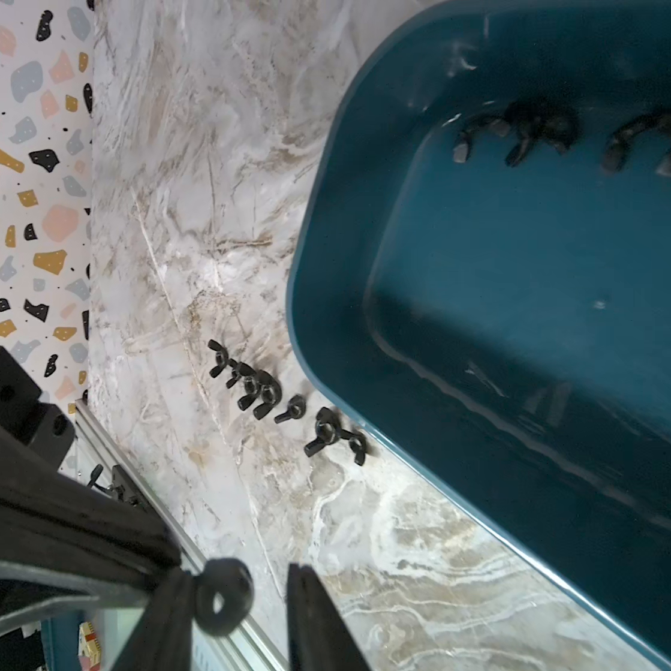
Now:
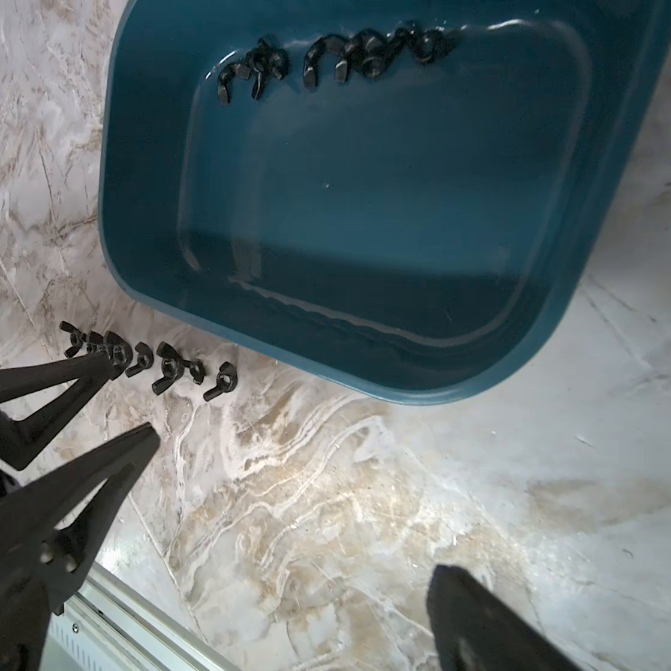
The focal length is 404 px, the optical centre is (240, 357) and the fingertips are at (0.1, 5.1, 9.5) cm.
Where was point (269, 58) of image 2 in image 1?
[548, 120]
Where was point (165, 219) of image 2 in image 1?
[354, 283]
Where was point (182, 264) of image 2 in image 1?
[372, 346]
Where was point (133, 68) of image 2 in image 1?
[368, 111]
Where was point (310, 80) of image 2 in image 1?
[612, 161]
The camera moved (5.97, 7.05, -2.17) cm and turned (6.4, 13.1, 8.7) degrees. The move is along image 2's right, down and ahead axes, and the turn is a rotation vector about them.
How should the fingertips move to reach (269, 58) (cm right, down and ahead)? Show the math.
In image 1: (548, 120)
Lens distortion: small
Without the rotation = (548, 120) rotated by (-6.4, -13.1, -8.7) degrees = (382, 171)
Shift in x = 382 - 269 = 113 px
Pixels from centre = 382 - 240 = 142 px
Depth = (focal length * move right - pixels from centre * move ahead) / shift = (404 * 5.97 - 142 * (-2.17)) / 113 = (2411.88 - (-308.14)) / 113 = 2720.02 / 113 = 24.1 cm
Right of the camera: about 1.7 cm
Down from the camera: about -16.7 cm
From the fingertips = (right, down, depth) - fingertips = (1.7, -16.7, 24.1) - (0.1, 5.1, 9.5) = (1.6, -21.8, 14.6) cm
If I closed now, would that point be between the fingertips? no
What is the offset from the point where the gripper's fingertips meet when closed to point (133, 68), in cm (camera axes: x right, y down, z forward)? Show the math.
In image 1: (368, 111)
Lens distortion: small
Without the rotation = (368, 111) rotated by (-6.4, -13.1, -8.7) degrees = (236, 168)
Shift in x = 236 - 133 = 103 px
Pixels from centre = 236 - 240 = -4 px
Depth = (focal length * move right - pixels from centre * move ahead) / shift = (404 * 5.97 - (-4) * (-2.17)) / 103 = (2411.88 - 8.68) / 103 = 2403.2 / 103 = 23.3 cm
Right of the camera: about -6.2 cm
Down from the camera: about -15.5 cm
From the fingertips = (right, down, depth) - fingertips = (-6.2, -15.5, 23.3) - (0.1, 5.1, 9.5) = (-6.3, -20.6, 13.8) cm
If I closed now, would that point be between the fingertips? no
